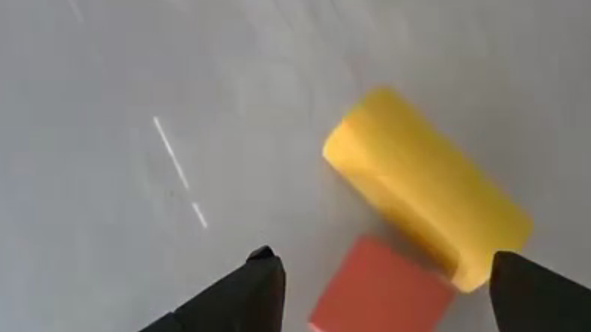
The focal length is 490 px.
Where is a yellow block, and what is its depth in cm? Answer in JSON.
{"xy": [387, 150], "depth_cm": 12.5}
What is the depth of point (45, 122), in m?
0.16
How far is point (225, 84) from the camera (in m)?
0.16
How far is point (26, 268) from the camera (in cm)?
15.2
